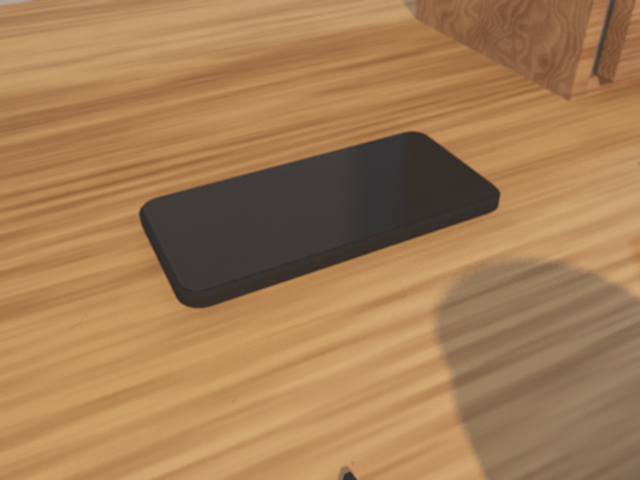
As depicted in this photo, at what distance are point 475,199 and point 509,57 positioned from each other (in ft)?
0.535

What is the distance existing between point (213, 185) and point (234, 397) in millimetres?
110

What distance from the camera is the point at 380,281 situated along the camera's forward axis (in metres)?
0.241

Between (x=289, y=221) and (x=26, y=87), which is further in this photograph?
(x=26, y=87)

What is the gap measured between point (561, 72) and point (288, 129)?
156 millimetres

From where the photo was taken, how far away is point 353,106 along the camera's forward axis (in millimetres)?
357

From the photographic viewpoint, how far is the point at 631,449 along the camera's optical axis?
0.183 meters

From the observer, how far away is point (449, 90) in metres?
0.372

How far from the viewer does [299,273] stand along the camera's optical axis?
0.788 ft

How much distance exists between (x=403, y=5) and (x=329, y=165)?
25.6cm

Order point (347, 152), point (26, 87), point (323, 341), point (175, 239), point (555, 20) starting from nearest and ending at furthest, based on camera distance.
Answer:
point (323, 341), point (175, 239), point (347, 152), point (555, 20), point (26, 87)

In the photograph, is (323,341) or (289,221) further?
(289,221)

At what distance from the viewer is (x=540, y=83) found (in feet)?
1.231

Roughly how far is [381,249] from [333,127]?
0.106m

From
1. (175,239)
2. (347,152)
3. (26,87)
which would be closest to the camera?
(175,239)

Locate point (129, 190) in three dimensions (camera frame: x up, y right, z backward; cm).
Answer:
(2.2, -8.6, -29.2)

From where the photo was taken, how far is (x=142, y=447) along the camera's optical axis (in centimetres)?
18.5

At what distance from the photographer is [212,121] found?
345mm

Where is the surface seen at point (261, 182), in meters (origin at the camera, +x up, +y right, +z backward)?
(0.025, -0.025, -0.281)

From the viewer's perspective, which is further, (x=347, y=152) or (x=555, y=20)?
(x=555, y=20)

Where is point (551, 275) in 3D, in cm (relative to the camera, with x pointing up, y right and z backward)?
(-1.3, 8.7, -24.2)

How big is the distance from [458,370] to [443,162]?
0.116 meters

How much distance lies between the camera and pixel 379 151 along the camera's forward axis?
11.86 inches
